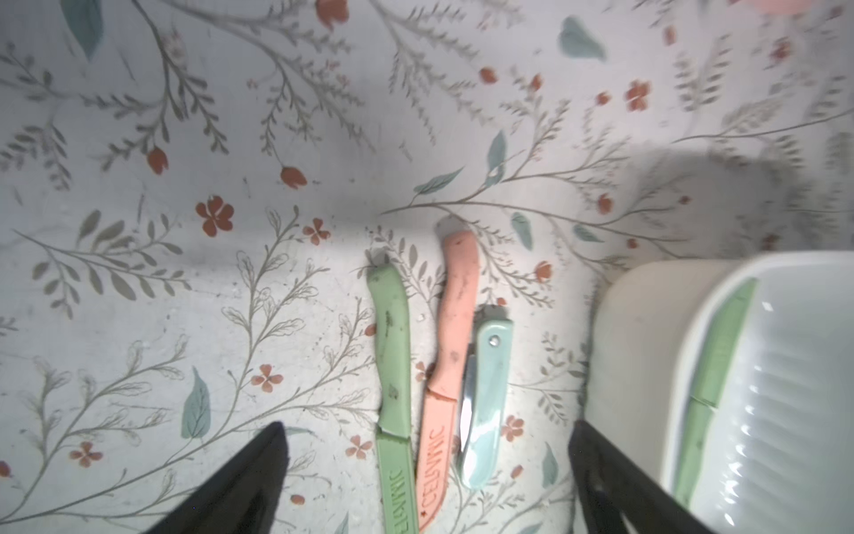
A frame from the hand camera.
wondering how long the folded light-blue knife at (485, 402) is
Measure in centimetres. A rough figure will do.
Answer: 10 cm
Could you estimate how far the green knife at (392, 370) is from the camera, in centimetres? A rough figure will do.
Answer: 15 cm
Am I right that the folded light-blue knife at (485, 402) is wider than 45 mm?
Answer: no
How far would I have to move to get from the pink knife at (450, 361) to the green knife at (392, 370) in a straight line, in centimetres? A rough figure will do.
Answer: 3 cm
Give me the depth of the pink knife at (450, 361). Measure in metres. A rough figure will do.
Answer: 0.16 m
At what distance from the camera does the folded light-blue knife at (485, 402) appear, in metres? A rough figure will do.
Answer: 0.17 m
